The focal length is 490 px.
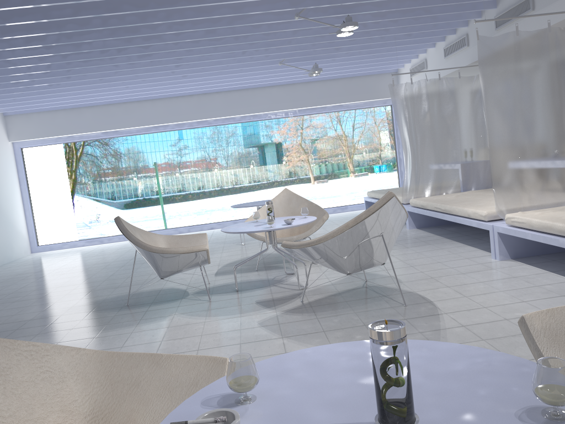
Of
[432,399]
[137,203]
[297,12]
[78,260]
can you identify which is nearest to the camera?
[432,399]

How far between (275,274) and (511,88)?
8.53 feet

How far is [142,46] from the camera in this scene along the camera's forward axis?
5523 mm

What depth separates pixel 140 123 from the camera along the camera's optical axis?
867 centimetres

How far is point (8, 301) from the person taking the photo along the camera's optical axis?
16.1ft

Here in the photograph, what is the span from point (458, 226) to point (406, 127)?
1394mm

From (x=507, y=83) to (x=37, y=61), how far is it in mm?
4833

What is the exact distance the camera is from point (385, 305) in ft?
10.8

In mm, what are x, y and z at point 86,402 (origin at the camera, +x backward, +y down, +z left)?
(-1413, 549, 566)

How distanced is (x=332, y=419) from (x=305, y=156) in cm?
998

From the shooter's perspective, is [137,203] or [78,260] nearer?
[78,260]

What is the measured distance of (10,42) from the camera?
4748mm

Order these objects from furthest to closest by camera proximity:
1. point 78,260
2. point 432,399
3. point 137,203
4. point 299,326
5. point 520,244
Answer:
point 137,203 → point 78,260 → point 520,244 → point 299,326 → point 432,399

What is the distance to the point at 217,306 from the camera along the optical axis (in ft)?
12.3

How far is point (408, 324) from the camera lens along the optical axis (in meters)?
2.86

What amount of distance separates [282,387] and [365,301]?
2455mm

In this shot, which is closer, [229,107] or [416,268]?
[416,268]

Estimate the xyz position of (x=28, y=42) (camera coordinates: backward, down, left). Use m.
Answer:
(-4.76, -1.65, 2.47)

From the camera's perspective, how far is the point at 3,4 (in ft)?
12.3

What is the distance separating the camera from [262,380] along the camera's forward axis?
1.10 m

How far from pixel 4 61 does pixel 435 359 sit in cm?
586

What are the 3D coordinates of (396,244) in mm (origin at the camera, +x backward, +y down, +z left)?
(-5356, 359, -1253)

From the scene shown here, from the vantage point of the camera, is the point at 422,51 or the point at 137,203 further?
the point at 137,203
